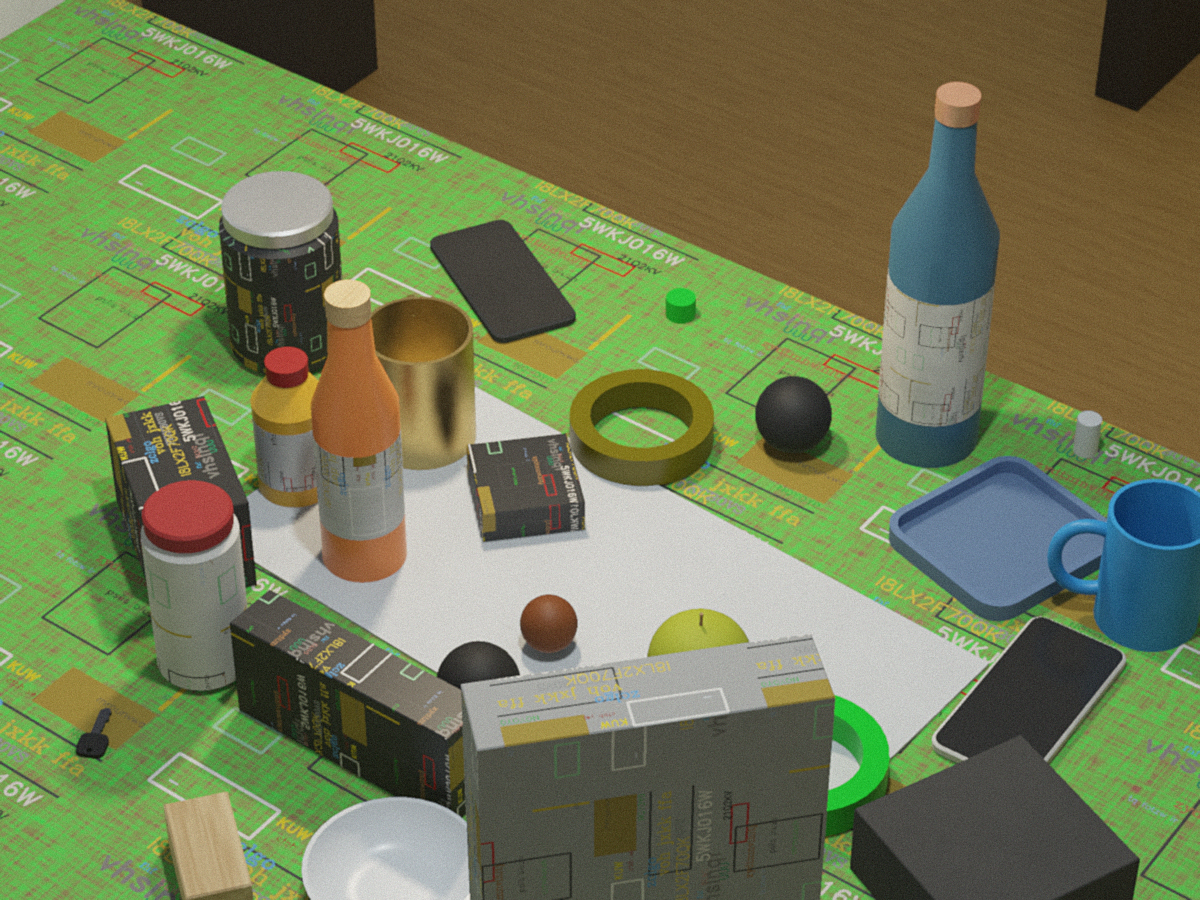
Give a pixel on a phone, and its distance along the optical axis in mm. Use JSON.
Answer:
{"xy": [1032, 692], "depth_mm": 1969}

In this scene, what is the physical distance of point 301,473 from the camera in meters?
2.100

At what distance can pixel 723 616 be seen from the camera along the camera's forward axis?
194.7cm

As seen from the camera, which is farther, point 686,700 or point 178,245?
point 178,245

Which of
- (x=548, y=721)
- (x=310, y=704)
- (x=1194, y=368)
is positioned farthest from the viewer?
(x=1194, y=368)

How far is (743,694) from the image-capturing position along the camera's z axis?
158.6cm

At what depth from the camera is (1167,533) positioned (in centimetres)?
202.8

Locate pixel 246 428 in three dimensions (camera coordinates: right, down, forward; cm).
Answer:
(-26.3, -1.6, 219.1)

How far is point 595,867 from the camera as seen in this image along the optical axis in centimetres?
163.3

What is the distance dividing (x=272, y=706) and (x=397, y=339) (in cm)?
34.5

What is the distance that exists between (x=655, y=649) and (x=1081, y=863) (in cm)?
32.0

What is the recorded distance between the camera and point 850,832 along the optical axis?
1.884m

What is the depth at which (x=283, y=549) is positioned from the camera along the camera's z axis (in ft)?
6.843

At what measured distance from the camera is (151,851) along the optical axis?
1871 mm

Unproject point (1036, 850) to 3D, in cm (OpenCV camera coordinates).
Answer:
(26.7, 24.5, 179.8)

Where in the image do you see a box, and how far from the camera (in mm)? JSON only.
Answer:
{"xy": [350, 701], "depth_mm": 1878}

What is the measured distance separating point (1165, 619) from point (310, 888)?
0.609m

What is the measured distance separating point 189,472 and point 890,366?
0.507 metres

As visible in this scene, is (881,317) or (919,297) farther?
(881,317)
